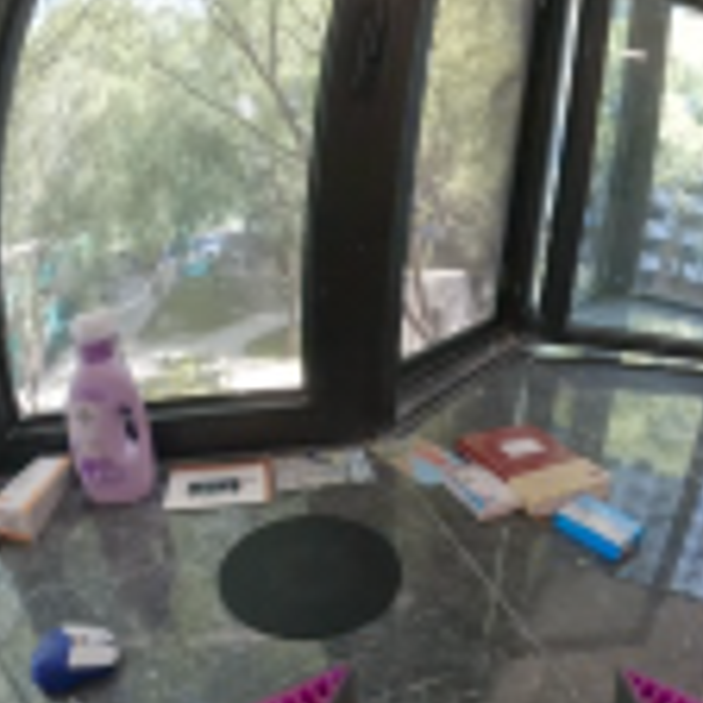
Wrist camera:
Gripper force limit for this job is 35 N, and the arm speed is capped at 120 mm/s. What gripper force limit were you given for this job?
The gripper force limit is 35 N.
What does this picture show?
It shows assorted small items, including a purple bottle and a round dark mat, on a dark glossy surface by windows that look out on trees.
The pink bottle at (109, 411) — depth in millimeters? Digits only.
702
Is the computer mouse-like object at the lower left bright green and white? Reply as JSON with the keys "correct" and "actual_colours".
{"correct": false, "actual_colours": ["blue", "white"]}
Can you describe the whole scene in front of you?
I see a dark, shiny stone-like surface beside dark-framed windows, with trees and greenery outside. A light purple bottle, several small boxes and flat printed items, and a round dark mat are spread across it. A small blue and white object sits at the lower left, and bright magenta gripper tips show at the bottom edge.
